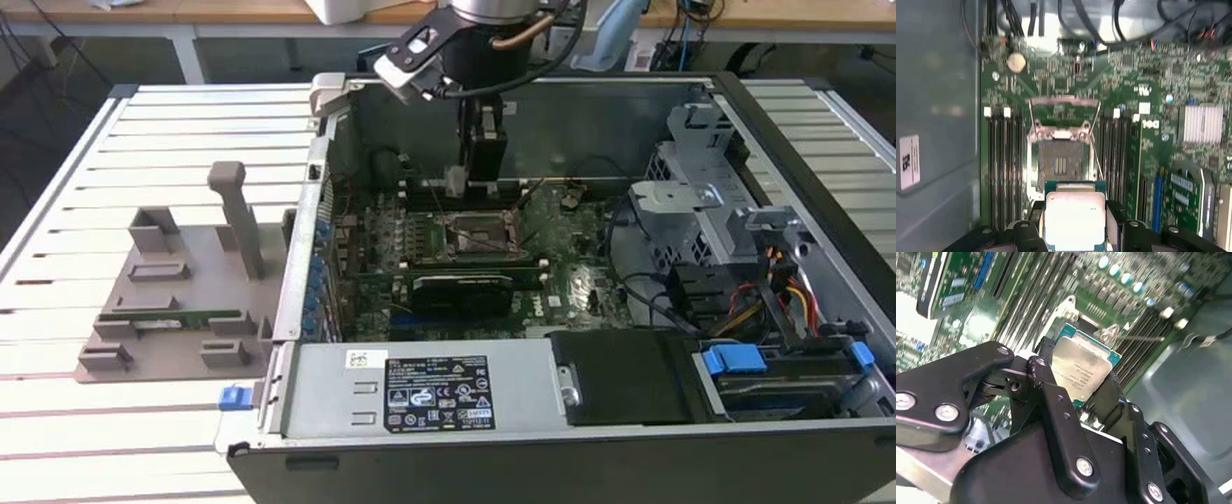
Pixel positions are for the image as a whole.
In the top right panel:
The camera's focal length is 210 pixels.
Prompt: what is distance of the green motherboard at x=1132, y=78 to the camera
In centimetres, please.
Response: 23.9

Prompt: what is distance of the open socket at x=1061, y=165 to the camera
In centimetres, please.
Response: 23.8

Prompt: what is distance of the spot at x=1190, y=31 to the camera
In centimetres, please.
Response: 23.9

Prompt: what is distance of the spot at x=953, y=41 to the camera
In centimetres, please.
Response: 17.5

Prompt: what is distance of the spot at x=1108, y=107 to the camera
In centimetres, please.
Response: 24.0

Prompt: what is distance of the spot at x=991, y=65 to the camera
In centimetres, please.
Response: 23.2

